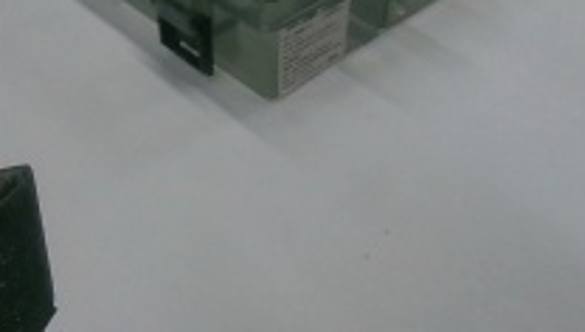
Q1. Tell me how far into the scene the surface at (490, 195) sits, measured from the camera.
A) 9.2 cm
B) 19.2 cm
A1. B) 19.2 cm

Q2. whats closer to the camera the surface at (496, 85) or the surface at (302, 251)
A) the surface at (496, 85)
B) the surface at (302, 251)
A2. B) the surface at (302, 251)

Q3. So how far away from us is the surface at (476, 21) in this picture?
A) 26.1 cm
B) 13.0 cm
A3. A) 26.1 cm

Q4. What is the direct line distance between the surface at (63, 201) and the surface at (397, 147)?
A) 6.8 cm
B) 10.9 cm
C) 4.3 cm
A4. B) 10.9 cm

